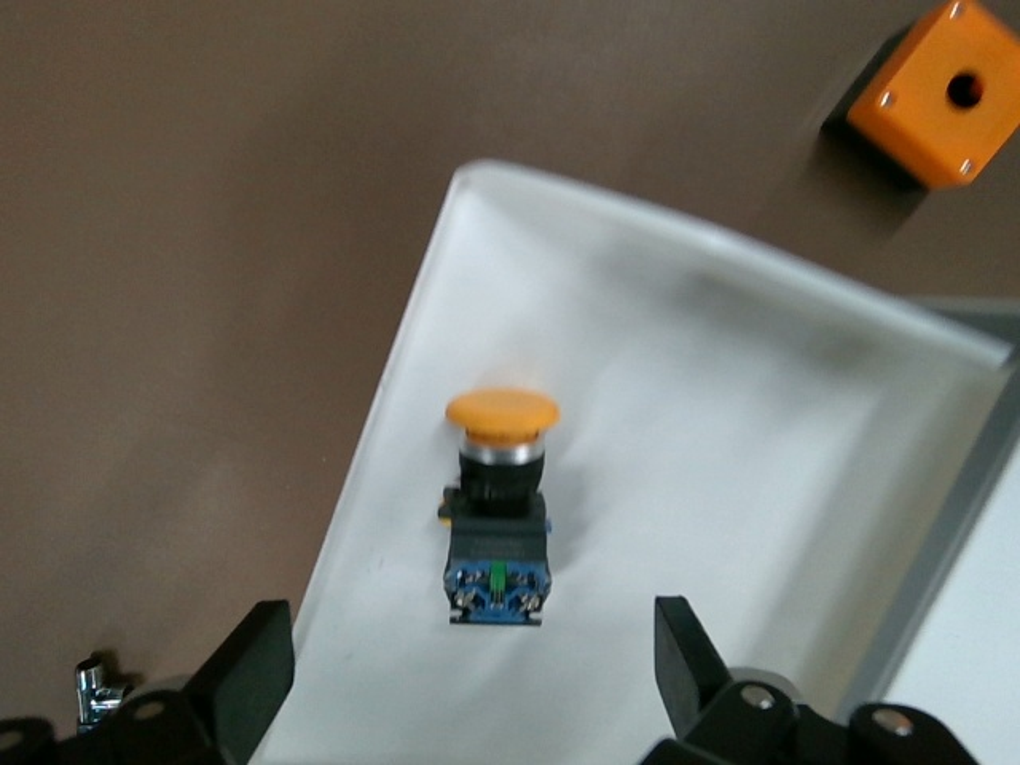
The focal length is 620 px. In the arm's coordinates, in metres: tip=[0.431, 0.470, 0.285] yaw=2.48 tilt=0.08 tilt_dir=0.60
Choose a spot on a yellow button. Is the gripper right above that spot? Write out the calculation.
Yellow button: pixel (498, 510)
Spot straight below the gripper: (492, 477)
Error right in the picture ≈ 0.002 m
Error up in the picture ≈ -0.016 m
Picture right, in the arm's axes = (cos(yaw), sin(yaw)) = (cos(2.48), sin(2.48)) = (-0.789, 0.614)
Picture up, in the arm's axes = (-sin(yaw), cos(yaw)) = (-0.614, -0.789)
Move = error right · picture right + error up · picture up = 0.002 · (-0.789, 0.614) + (-0.016) · (-0.614, -0.789) = (0.008, 0.014) m
Target = tip + move = (0.431, 0.470) + (0.008, 0.014) = (0.439, 0.484) m
Length of the move = √(0.008² + 0.014²) = 0.016 m
Lined up (within 0.02 m)? 0.016 < 0.02, so yes
